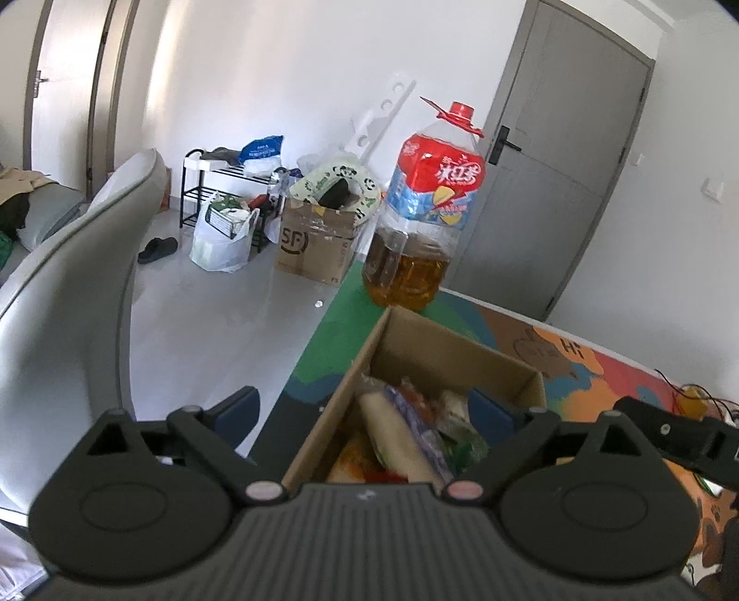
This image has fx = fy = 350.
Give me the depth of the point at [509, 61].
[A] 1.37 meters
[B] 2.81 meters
A
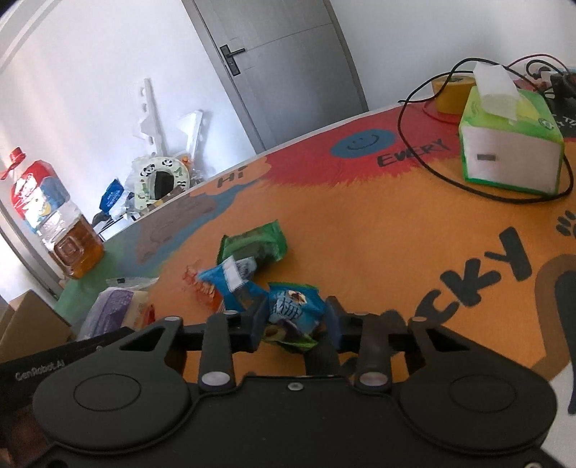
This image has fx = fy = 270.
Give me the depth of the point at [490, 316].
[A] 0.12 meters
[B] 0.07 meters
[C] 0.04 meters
A
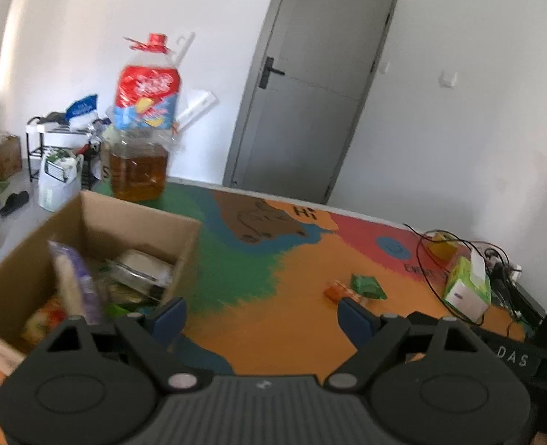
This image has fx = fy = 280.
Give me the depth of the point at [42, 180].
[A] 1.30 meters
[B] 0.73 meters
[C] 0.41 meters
A
